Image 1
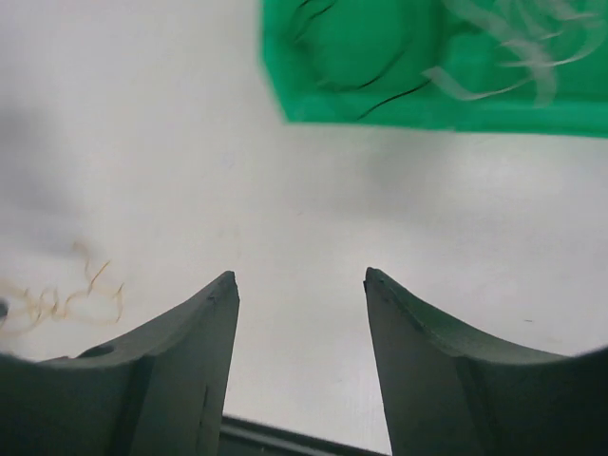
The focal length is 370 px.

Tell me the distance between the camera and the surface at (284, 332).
38.3 cm
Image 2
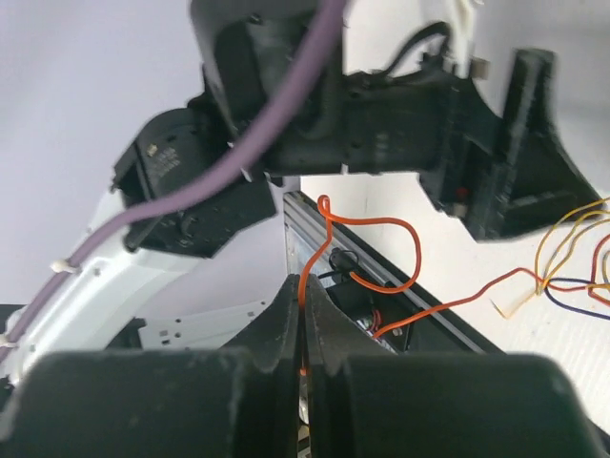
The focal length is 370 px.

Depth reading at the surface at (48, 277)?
63.7 cm
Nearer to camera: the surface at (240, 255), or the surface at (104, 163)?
the surface at (104, 163)
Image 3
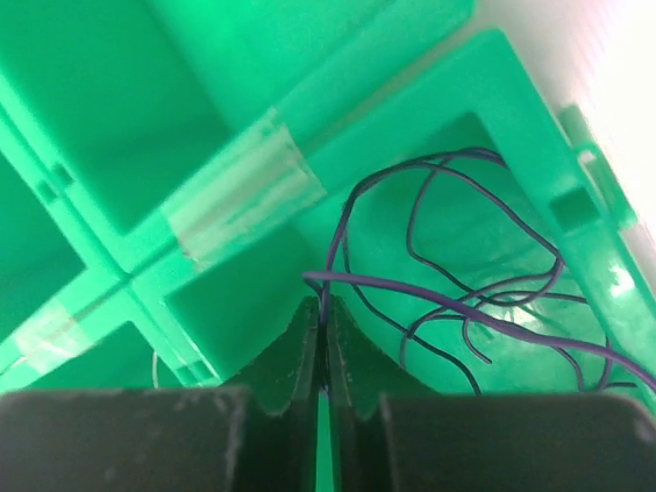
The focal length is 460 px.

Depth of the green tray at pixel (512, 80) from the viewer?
8.3 cm
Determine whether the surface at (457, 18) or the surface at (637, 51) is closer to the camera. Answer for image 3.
the surface at (457, 18)
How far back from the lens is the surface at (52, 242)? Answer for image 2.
61.9 cm
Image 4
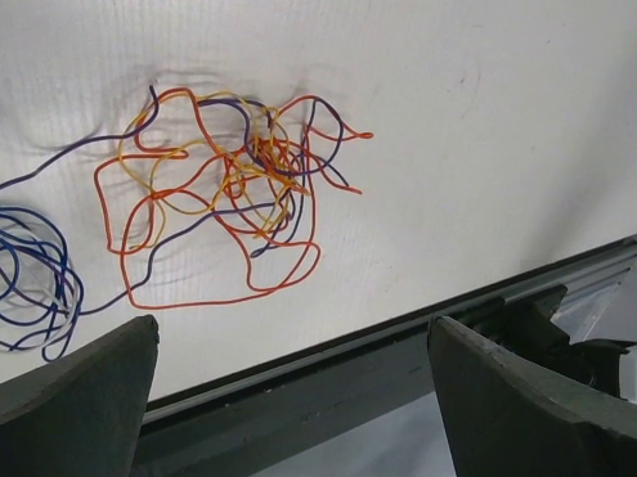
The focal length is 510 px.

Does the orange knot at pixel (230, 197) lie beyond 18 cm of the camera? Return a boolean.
true
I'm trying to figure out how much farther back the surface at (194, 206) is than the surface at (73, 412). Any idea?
20.1 cm
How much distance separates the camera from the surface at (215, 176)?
28.9 cm
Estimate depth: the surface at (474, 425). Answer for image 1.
6.0 cm
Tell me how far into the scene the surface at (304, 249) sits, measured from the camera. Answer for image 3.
20.3 cm
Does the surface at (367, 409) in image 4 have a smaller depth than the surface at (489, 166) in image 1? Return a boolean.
false
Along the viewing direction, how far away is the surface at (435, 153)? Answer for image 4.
39.1 cm
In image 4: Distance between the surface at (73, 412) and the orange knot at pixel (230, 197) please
21.9 cm
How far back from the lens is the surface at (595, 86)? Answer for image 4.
46.6 cm
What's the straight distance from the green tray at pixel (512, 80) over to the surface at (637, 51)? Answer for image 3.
8.1 cm
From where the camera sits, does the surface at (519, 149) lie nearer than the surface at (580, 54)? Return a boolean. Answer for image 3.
true
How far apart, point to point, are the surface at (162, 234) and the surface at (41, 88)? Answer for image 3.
6.4 cm
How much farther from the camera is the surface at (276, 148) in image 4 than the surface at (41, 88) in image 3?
15.7 cm
